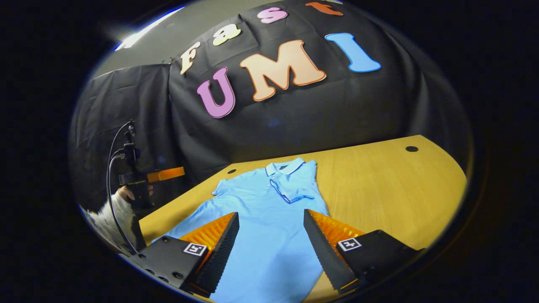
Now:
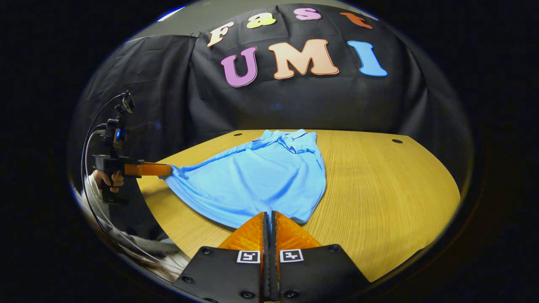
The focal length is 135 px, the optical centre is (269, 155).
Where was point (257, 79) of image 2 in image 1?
[238, 105]
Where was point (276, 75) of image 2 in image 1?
[256, 97]
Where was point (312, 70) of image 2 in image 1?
[295, 81]
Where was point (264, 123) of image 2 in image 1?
[259, 153]
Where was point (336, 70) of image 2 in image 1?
[322, 75]
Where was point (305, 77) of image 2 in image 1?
[289, 92]
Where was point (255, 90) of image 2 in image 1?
[239, 118]
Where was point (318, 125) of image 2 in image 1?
[318, 146]
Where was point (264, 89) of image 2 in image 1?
[248, 115]
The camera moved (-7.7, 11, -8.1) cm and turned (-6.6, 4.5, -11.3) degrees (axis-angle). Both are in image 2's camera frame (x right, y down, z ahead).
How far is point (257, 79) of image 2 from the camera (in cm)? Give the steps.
Match in image 1: (238, 105)
Lens distortion: too large to triangulate
Depth ≈ 69.2 cm
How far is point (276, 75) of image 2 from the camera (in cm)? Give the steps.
Match in image 1: (256, 97)
Lens distortion: too large to triangulate
Depth ≈ 64.7 cm
